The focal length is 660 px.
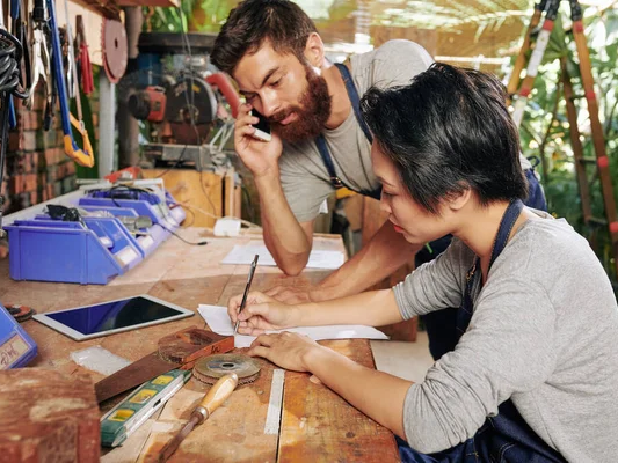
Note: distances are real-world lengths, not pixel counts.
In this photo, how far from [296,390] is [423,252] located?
130cm

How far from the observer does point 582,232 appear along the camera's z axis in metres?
4.67

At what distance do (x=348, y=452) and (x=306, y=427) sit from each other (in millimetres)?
96

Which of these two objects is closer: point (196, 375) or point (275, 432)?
point (275, 432)

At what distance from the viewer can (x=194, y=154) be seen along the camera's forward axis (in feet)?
11.0

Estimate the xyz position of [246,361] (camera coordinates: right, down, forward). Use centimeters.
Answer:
(-12, 26, 130)

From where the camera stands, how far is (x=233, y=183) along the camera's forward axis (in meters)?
3.51

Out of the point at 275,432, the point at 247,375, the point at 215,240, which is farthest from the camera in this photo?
the point at 215,240

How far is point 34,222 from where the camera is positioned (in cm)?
189

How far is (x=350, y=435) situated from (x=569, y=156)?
4.47 meters

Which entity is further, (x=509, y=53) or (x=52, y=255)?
(x=509, y=53)

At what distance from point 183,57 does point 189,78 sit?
443mm

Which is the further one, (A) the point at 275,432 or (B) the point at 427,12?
(B) the point at 427,12

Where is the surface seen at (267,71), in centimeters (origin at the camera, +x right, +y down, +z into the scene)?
(-12, -45, 182)

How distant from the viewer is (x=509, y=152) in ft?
3.90

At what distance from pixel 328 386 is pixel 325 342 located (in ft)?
0.93

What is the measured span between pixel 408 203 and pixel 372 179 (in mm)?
836

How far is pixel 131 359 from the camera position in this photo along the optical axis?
4.32ft

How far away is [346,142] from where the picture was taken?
2039mm

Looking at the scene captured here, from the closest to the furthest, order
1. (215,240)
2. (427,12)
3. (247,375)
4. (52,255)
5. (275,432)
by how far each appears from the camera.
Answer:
(275,432), (247,375), (52,255), (215,240), (427,12)

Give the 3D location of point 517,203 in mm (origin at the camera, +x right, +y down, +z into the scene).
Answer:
(395, -54, 1250)

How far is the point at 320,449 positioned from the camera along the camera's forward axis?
38.8 inches

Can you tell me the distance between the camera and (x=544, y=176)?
489cm
